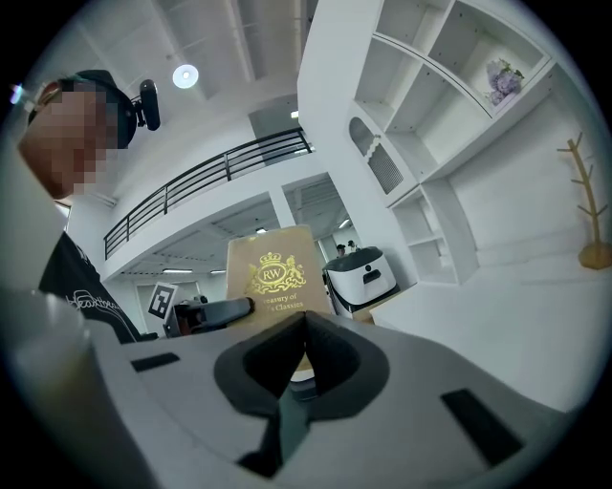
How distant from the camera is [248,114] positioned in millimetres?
2618

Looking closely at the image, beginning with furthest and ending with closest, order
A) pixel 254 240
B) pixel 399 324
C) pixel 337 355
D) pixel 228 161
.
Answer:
pixel 228 161 > pixel 399 324 > pixel 254 240 > pixel 337 355

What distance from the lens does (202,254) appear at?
376.1 centimetres

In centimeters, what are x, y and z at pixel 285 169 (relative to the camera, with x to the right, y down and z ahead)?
(-31.9, -114.5, 209.1)

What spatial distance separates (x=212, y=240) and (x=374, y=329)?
3.905m

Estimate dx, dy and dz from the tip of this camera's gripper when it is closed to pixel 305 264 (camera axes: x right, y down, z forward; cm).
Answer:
(0.6, -2.0, 12.0)

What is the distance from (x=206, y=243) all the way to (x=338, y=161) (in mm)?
3465

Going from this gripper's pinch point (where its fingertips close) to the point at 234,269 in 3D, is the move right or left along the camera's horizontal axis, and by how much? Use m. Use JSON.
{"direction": "left", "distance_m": 0.113}

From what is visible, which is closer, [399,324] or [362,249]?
[399,324]

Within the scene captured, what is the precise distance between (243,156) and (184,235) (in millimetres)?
1864

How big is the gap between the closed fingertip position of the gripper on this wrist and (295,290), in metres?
0.104

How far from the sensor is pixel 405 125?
1.744 feet

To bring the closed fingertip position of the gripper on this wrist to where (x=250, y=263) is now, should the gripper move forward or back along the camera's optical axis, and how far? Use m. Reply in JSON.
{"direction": "forward", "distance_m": 0.124}

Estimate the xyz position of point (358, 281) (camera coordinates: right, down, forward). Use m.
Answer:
(0.410, 0.302, 1.079)

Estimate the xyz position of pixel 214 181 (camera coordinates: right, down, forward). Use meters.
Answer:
(-1.663, -1.116, 2.264)

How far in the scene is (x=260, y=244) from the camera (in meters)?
0.243

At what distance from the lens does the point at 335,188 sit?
2.995 metres

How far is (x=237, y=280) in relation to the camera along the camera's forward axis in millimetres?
219

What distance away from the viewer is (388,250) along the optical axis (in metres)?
1.329

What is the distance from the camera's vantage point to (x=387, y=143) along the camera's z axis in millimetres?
575

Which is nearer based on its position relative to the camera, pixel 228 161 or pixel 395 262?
pixel 395 262

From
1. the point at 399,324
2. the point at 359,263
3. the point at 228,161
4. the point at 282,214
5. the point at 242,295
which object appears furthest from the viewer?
the point at 228,161

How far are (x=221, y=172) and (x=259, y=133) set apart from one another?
1567 mm

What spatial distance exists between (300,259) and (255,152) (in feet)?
9.643

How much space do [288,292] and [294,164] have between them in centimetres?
231.4

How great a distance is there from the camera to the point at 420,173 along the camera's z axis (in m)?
0.531

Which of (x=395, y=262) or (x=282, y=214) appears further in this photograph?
(x=282, y=214)
